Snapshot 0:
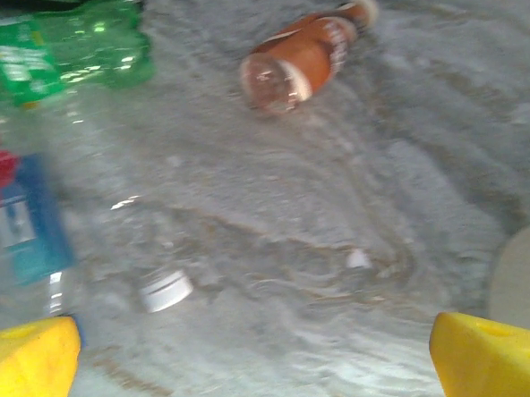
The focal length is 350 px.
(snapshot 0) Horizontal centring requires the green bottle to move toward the right.
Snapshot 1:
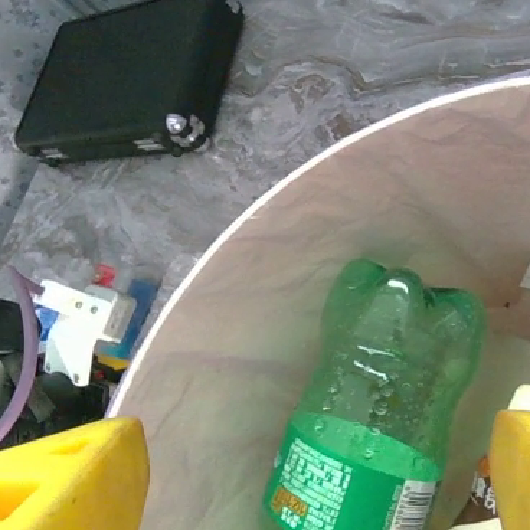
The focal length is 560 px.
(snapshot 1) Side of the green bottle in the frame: right.
